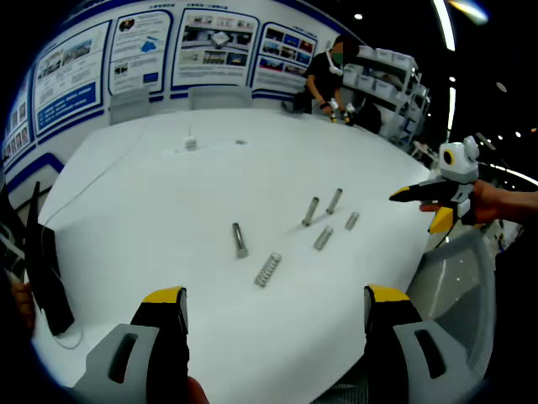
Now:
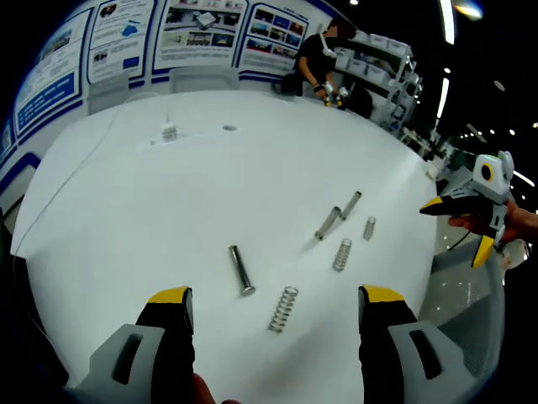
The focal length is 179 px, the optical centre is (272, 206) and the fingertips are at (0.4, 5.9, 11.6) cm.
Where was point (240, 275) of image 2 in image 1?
[238, 241]
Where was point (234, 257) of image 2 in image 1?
[234, 231]
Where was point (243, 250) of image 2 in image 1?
[242, 227]
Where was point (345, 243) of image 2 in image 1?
[327, 230]
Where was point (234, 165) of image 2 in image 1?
[243, 170]
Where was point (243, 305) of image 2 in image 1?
[238, 264]
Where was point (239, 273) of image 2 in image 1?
[237, 240]
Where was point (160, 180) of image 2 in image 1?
[183, 179]
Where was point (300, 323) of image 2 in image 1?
[281, 282]
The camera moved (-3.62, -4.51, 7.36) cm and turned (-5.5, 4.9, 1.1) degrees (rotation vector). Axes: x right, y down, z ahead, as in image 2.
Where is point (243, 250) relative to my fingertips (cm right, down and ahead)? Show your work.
In image 1: (242, 227)
Lens distortion: small
Without the rotation = (242, 227) rotated by (5.5, -4.9, -1.1) degrees = (226, 211)
Shift in y = 211 - 250 = -39 px
Pixels from centre = 211 - 206 = 5 px
Depth = (focal length * move down - pixels from centre * move ahead) / shift = (179 * (-4.51) - 5 * 7.36) / (-39) = (-807.29 - 36.8) / (-39) = -844.09 / (-39) = 21.6 cm
Right of the camera ≈ -3.7 cm
Down from the camera ≈ 5.6 cm
Offset = (right, down, depth) - fingertips = (-3.7, 5.6, 21.6) - (0.4, 5.9, 11.6) = (-4.1, -0.3, 10.0) cm
Between the fingers? no
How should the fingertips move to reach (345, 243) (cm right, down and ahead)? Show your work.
In image 1: (327, 230)
Lens distortion: too large to triangulate
Estimated depth ≈ 25.0 cm
Right of the camera ≈ 11.1 cm
Down from the camera ≈ 5.7 cm
Offset = (right, down, depth) - fingertips = (11.1, 5.7, 25.0) - (0.4, 5.9, 11.6) = (10.7, -0.2, 13.4) cm
Between the fingers? no
